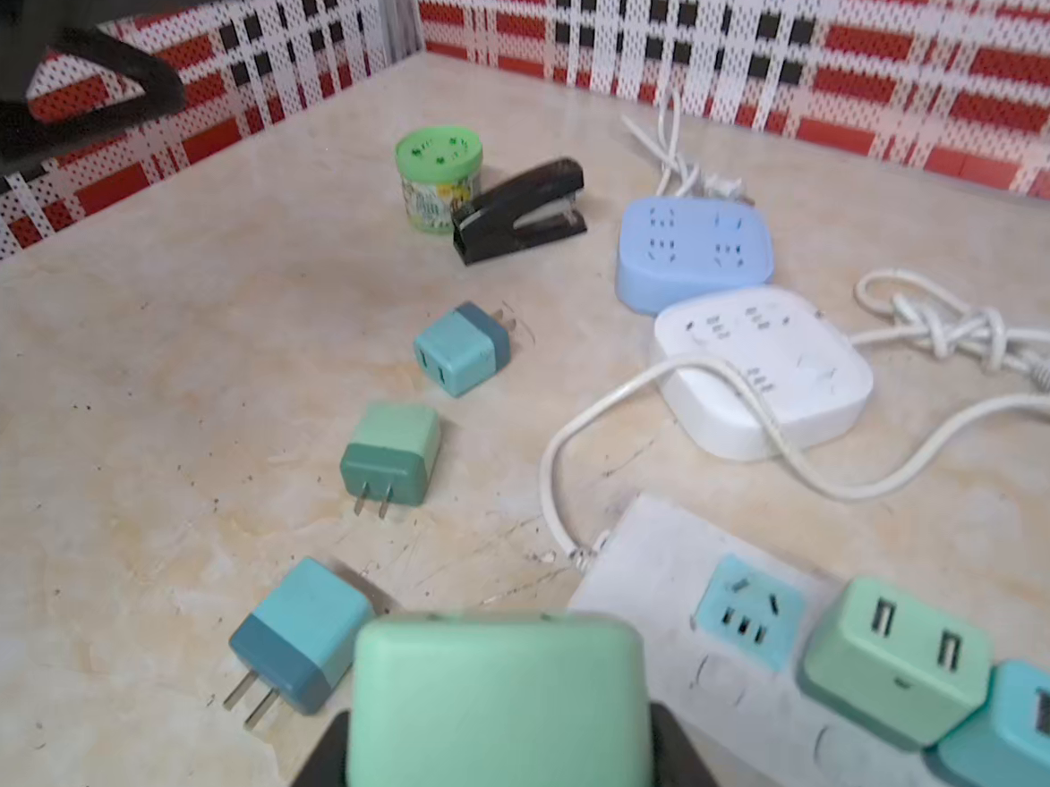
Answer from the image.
Question: If the image is covered over from the bottom upward, is the white socket block at <762, 329> hidden before the green plug at <392, 449>?
Answer: No.

Question: If a laser pointer held at the white socket block at <762, 329> put its dot on the green plug at <392, 449>, in which direction across the image was it shining, right or left?
Answer: Left.

Question: Sliding the white socket block at <762, 329> straight sideways in the image until it meets the green plug at <392, 449>, which direction would it travel: right or left?
Answer: Left.

Question: Which is safer from a crop that removes the bottom part of the photo, the white socket block at <762, 329> or the green plug at <392, 449>?
Answer: The white socket block.

